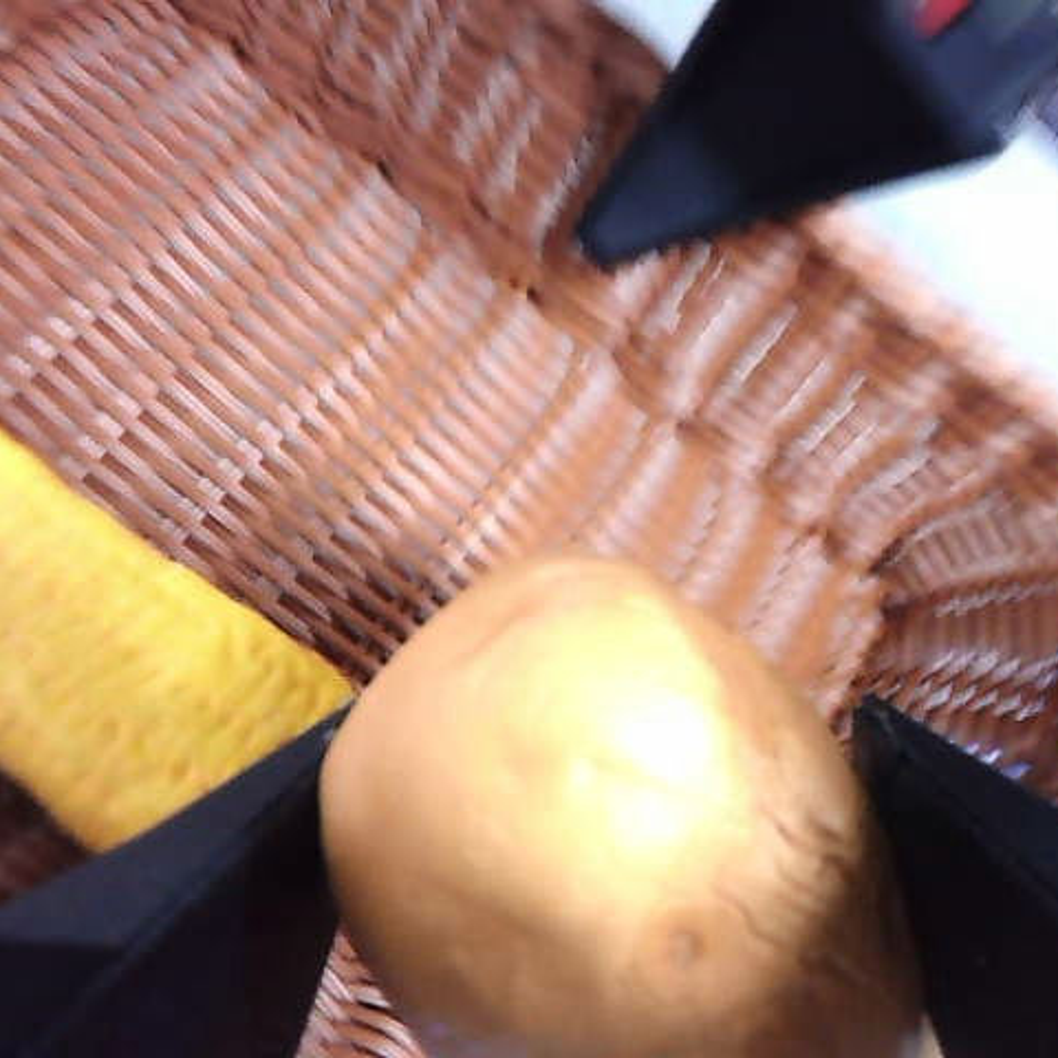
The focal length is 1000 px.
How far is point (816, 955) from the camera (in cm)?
10.3
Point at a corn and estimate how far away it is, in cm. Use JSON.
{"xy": [91, 662], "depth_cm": 18.5}
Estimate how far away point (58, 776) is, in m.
0.18
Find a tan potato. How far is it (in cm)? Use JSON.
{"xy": [605, 843], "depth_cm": 9.7}
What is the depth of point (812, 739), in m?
0.12
